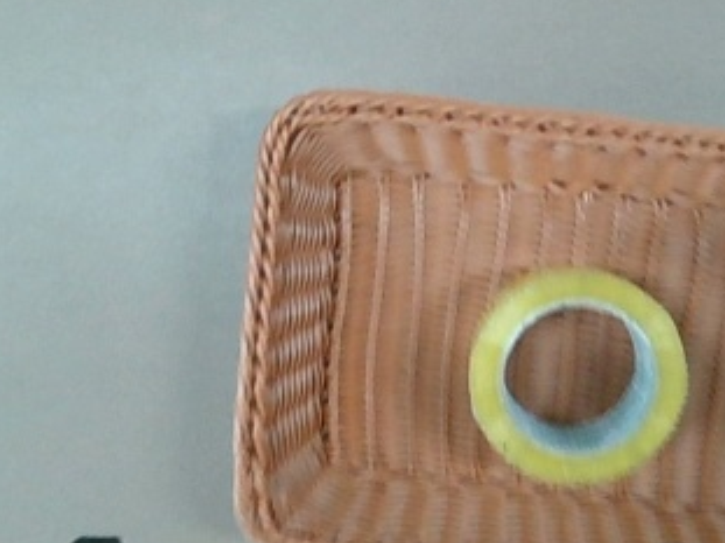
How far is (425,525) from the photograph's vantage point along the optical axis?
49.8 cm

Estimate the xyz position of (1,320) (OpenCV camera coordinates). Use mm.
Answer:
(-211, 29, 553)

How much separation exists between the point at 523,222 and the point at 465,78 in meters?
0.088

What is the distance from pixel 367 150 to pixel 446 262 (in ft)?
0.258

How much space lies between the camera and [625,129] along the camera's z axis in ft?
1.443

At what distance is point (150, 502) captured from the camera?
21.74 inches

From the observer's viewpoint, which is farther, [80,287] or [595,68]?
[80,287]

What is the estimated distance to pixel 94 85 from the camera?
53.3 cm

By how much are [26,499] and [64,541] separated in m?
0.034

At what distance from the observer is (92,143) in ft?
1.760

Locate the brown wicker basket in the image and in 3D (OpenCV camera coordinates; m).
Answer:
[287, 364], at (-0.039, 0.050, 0.496)

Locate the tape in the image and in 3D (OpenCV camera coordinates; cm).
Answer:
(579, 378), at (12.5, 6.2, 51.0)

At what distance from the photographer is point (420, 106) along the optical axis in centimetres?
44.9

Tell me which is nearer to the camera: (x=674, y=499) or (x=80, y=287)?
(x=674, y=499)

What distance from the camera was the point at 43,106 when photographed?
1.765 ft

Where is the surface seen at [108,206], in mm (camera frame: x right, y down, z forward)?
(-146, -38, 539)

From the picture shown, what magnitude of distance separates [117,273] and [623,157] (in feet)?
0.970

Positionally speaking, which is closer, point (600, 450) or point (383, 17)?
point (600, 450)

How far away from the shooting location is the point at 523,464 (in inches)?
18.33
